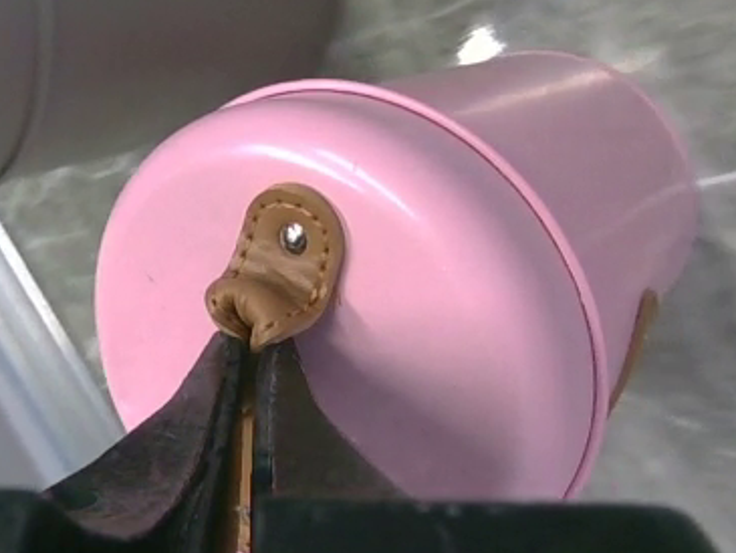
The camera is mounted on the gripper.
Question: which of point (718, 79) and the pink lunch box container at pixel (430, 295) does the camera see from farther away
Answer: Point (718, 79) is the farther one.

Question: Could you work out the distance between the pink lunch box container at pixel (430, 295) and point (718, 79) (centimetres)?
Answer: Around 16.5 centimetres, point to point.

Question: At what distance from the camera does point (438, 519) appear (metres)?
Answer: 0.034 metres, roughly.

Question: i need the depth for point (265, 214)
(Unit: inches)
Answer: Looks like 5.3 inches.

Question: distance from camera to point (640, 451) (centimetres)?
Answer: Maybe 29.6 centimetres.

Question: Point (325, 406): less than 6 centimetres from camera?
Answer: No

